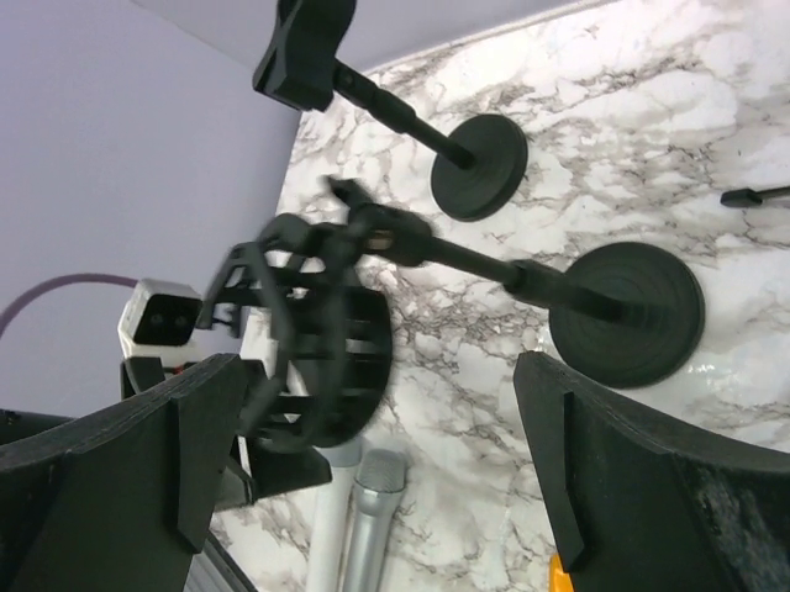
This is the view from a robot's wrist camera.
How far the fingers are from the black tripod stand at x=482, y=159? Approximately 364 millimetres.
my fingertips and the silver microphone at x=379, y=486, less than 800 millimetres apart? yes
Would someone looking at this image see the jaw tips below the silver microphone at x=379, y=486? No.
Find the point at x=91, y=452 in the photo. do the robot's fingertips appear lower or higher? In the photo, the robot's fingertips appear higher than the point at x=91, y=452.
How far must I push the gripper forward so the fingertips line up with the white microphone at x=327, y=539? 50 millimetres or so.
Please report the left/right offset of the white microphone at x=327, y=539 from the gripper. 67 millimetres left, more or less.
